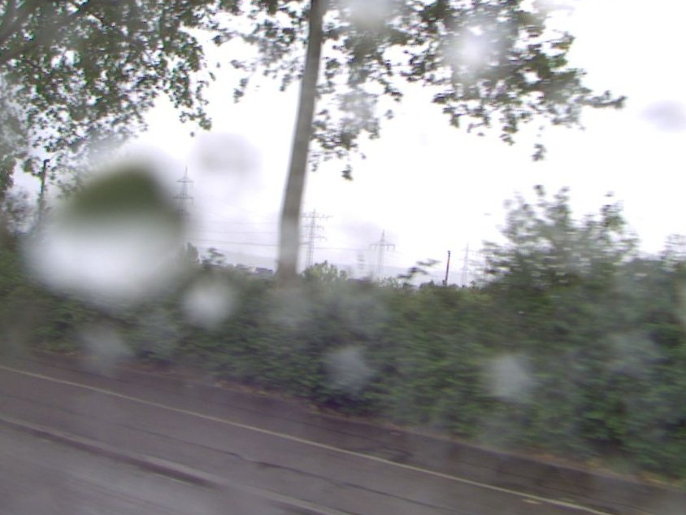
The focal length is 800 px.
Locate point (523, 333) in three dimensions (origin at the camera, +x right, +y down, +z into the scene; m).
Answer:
(2.25, 0.93, 10.11)

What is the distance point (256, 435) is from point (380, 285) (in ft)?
12.3

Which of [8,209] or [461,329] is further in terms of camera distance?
[8,209]

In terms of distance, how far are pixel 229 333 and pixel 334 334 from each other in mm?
1893

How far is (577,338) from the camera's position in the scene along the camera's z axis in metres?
9.71

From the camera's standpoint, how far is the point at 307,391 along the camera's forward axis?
1070cm

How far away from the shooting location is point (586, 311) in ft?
31.2

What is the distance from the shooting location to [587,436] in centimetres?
917

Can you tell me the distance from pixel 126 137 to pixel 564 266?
9110 millimetres

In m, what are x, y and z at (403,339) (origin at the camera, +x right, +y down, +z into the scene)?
(0.78, 1.02, 10.37)

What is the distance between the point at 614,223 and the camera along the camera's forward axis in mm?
9645

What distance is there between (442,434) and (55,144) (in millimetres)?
14155

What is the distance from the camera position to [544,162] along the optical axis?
1279 centimetres

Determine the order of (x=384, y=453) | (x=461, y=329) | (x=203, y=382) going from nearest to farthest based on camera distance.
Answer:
(x=384, y=453) < (x=461, y=329) < (x=203, y=382)

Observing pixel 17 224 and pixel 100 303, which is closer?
pixel 100 303

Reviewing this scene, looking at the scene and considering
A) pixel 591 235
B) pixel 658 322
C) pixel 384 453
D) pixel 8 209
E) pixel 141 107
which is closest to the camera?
pixel 384 453

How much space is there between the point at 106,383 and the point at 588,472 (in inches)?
246

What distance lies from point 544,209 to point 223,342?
4.94 metres

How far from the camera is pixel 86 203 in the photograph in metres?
19.3

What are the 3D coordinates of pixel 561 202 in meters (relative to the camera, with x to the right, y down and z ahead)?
(2.60, -0.62, 9.81)

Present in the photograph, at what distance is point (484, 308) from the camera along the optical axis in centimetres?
1103

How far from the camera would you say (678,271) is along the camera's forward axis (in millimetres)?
9335

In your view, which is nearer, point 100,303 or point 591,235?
point 591,235
